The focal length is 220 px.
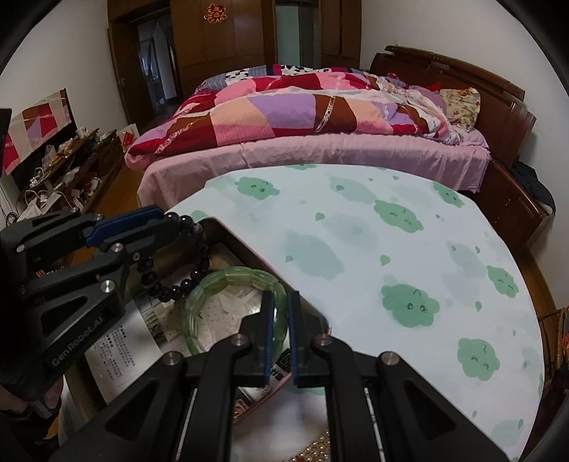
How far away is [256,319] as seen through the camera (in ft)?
0.303

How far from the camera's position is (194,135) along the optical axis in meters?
0.677

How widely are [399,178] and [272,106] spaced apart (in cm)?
61.0

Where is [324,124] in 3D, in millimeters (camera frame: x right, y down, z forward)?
(179, -450, 733)

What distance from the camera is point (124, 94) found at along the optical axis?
193.3 cm

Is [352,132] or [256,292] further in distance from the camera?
[352,132]

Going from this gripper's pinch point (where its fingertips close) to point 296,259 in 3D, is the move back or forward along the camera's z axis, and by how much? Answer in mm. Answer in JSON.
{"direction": "forward", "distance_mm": 87}

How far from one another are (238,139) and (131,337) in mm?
711

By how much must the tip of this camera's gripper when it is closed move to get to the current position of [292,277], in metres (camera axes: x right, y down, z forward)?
(0.013, -0.004, 0.075)

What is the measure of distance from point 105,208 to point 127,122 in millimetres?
1926

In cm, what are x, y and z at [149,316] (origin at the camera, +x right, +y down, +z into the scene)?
(-12.0, 6.9, 17.0)

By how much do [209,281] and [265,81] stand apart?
1078 mm

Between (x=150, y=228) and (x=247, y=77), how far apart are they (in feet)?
5.643

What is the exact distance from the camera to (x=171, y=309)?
177 mm

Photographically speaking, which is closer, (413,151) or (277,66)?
(413,151)

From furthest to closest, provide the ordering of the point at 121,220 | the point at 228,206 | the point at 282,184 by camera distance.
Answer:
the point at 282,184 → the point at 228,206 → the point at 121,220

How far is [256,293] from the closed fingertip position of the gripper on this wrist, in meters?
0.065

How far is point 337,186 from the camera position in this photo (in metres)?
0.284

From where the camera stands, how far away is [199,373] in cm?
6.4

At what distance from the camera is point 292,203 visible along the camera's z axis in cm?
26.6

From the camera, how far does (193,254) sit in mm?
205

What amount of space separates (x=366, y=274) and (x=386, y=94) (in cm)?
124.4

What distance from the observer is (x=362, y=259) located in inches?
8.32

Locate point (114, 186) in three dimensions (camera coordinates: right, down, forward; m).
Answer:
(-1.452, -0.506, 1.497)

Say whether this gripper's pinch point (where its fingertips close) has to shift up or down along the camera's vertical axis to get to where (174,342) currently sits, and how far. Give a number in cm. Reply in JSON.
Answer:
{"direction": "down", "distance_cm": 4.9}

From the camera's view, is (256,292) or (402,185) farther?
(402,185)

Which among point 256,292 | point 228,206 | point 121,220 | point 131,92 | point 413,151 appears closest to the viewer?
point 121,220
